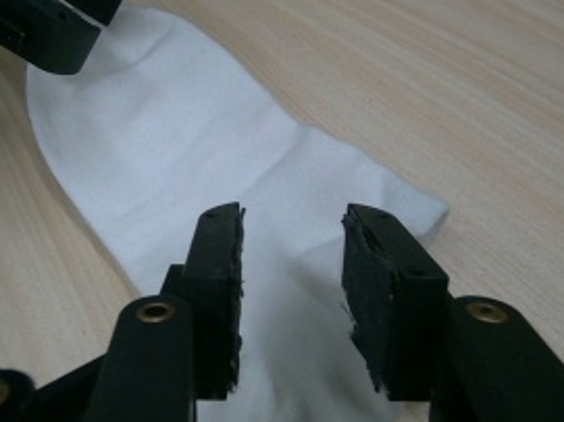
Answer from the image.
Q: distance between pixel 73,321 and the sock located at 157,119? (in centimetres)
Around 8.0 cm, point to point.
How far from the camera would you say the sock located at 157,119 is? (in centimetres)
About 17.3 cm from the camera.
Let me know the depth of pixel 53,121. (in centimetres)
Close to 18.1 cm.
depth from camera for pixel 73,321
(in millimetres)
Somewhere near 141 mm.
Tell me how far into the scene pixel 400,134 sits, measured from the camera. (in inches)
Pixel 400,134 sits about 6.7 in away.
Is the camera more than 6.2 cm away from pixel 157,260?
Yes.
